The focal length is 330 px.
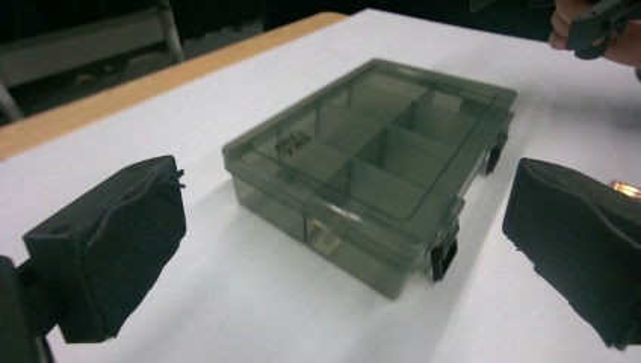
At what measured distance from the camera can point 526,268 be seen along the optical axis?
0.651 ft

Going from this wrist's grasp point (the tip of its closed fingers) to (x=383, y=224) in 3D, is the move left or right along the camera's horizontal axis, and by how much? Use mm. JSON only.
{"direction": "right", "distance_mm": 20}

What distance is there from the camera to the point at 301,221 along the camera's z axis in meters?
0.194

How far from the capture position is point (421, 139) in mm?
226

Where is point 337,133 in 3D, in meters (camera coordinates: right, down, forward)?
(0.014, -0.039, 0.266)

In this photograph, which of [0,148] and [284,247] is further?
[0,148]

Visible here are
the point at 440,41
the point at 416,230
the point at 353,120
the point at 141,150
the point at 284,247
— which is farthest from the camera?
the point at 440,41

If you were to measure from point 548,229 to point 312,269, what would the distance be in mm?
141

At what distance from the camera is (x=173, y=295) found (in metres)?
0.180

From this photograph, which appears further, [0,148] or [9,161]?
[0,148]

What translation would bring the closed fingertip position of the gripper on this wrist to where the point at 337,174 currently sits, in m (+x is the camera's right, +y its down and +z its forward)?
(0.001, -0.006, 0.089)

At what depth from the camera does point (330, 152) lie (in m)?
0.209

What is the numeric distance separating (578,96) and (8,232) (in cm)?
54.9

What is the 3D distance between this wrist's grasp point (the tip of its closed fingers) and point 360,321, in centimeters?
9.4

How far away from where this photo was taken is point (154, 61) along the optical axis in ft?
6.559

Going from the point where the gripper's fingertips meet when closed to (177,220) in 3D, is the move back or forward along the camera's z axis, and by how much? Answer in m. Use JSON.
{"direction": "back", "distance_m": 0.032}

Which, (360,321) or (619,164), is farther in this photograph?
(619,164)

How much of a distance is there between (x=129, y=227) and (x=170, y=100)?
1.044 ft

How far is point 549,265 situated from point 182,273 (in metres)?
0.180

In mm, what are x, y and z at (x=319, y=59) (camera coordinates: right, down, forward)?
(-1, -165, 442)

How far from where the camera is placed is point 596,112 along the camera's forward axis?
0.351m

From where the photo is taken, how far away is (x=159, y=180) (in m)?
0.074

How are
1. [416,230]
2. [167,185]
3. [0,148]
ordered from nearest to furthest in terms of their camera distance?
[167,185]
[416,230]
[0,148]

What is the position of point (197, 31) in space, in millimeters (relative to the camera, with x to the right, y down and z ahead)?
(-881, -1079, 2334)

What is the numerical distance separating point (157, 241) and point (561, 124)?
0.388 meters

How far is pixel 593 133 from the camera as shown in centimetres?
31.9

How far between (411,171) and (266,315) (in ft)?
0.465
